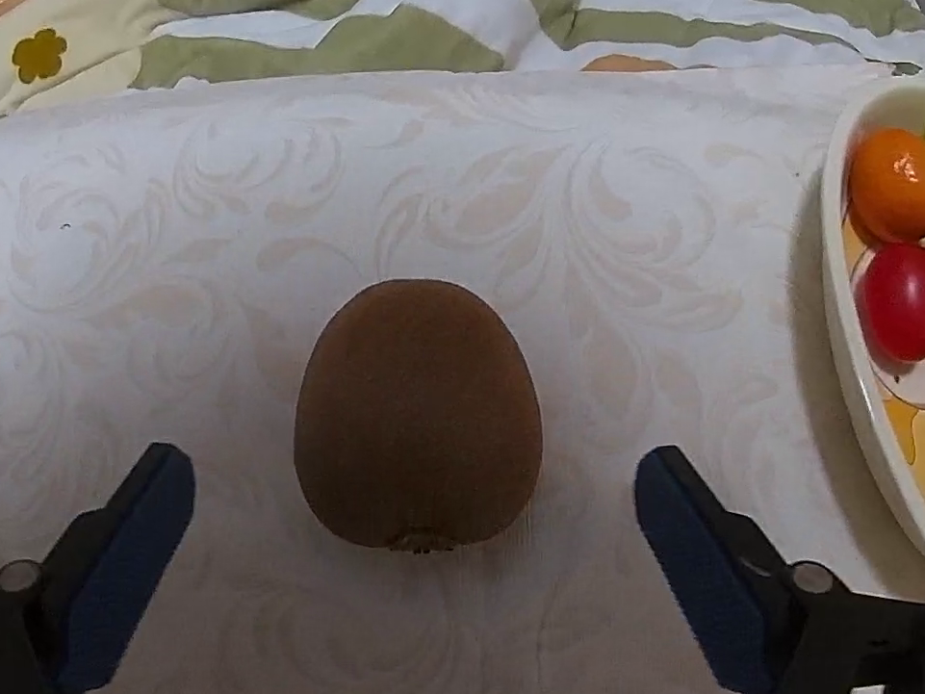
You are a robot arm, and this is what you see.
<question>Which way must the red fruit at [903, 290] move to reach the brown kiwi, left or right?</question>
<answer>Left.</answer>
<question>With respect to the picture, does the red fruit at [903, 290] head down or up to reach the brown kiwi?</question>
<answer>Down.</answer>
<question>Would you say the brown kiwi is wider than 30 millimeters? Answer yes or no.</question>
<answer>Yes.</answer>
